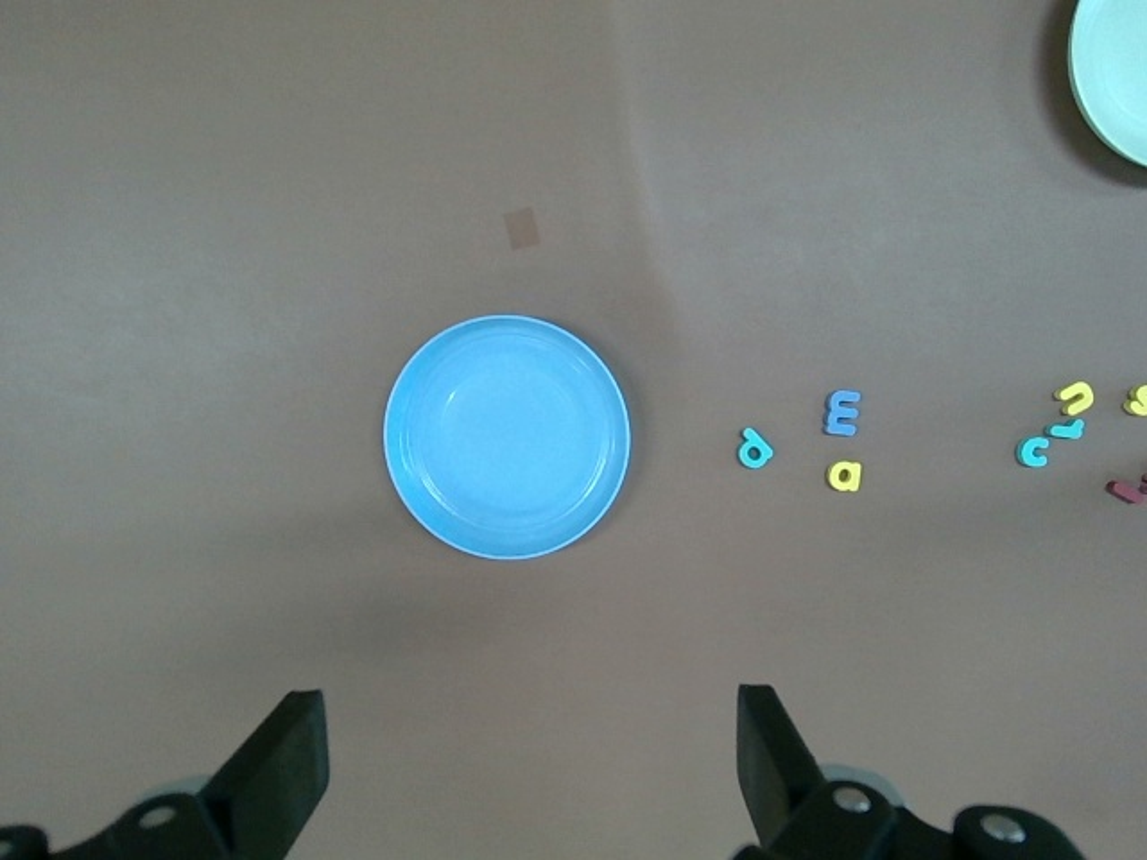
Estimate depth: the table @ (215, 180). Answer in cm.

55.7

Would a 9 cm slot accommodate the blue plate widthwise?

no

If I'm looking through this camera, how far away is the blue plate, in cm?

57.5

